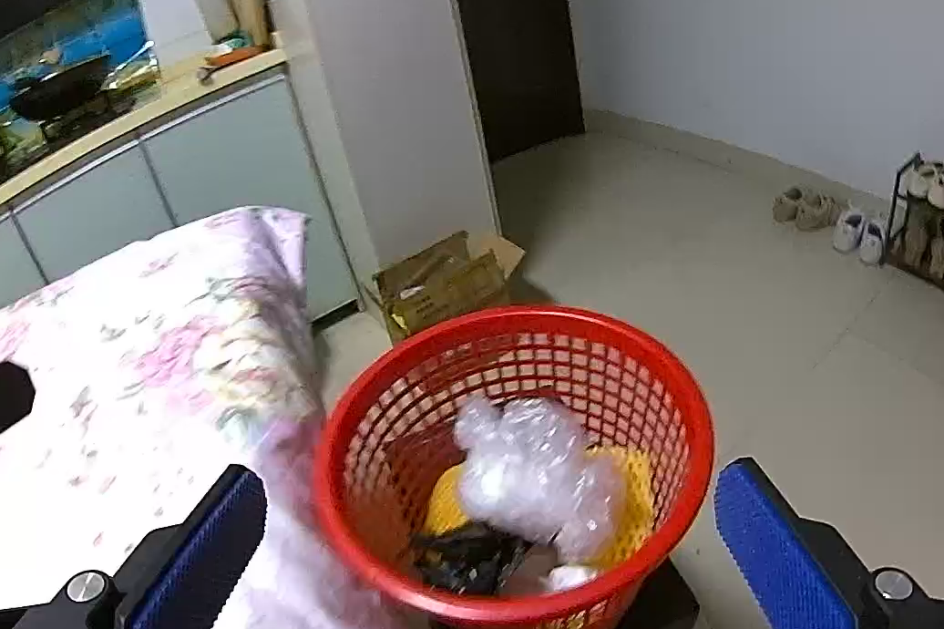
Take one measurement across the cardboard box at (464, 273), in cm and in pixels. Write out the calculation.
Real span ≈ 34.6 cm
Edge pixels: (378, 304), (523, 253)
Apparent span = sqrt((523 - 378)^2 + (304 - 253)^2) = 154 px
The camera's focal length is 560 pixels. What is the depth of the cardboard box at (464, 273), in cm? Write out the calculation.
Depth = focal length * real span / apparent span = 560 * 34.6 / 154 = 125.8 cm
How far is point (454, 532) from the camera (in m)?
0.28
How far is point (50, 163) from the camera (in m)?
0.93
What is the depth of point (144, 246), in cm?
54.3
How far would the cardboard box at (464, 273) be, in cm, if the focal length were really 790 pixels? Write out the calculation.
Depth = focal length * real span / apparent span = 790 * 34.6 / 154 = 177.5 cm
